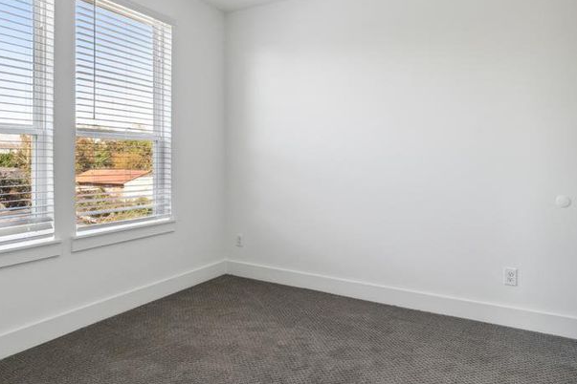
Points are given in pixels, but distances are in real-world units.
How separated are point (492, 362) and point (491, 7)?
240cm

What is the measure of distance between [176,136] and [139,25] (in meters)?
0.98

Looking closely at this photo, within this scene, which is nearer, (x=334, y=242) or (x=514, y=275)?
(x=514, y=275)

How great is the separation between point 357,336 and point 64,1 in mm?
2994

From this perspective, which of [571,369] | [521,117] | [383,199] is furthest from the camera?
[383,199]

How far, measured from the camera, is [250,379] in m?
2.30

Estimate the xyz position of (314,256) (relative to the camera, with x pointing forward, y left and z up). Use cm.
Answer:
(382, -24, -58)

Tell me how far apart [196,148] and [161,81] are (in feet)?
2.32

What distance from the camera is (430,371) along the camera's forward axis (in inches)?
93.8

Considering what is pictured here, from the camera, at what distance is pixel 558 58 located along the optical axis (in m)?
2.74

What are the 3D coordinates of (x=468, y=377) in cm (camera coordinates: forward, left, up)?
(231, -97, -99)

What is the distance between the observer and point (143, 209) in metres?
3.49

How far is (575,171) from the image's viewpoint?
2.75 meters

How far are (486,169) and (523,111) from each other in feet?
1.57

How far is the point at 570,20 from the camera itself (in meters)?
2.68

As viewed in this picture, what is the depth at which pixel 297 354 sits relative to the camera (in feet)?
8.47

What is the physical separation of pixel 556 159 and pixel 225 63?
305cm

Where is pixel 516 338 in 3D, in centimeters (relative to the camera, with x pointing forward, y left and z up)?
(280, -150, -96)

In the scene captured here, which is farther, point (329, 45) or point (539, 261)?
point (329, 45)

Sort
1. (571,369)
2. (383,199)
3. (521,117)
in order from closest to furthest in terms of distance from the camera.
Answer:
(571,369)
(521,117)
(383,199)

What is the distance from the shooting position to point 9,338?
2.50 metres

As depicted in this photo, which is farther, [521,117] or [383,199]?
[383,199]

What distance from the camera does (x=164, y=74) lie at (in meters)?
3.54
